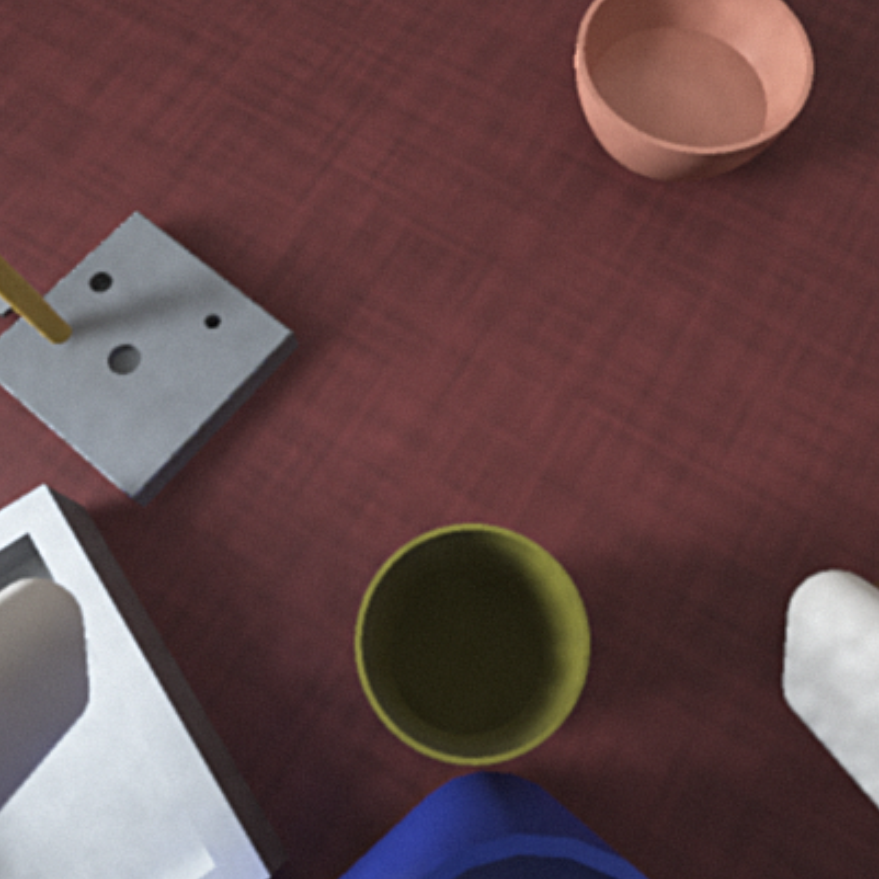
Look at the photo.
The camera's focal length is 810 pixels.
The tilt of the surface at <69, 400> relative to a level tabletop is 0 deg.
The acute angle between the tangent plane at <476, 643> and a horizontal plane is 0 deg.
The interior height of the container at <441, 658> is 1.9 in.
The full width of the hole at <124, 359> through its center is 0.4 in.
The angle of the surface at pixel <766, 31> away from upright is 14 deg.
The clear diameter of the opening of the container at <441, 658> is 1.6 in.
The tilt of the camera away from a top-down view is 18 deg.
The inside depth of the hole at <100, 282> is 0.2 in.
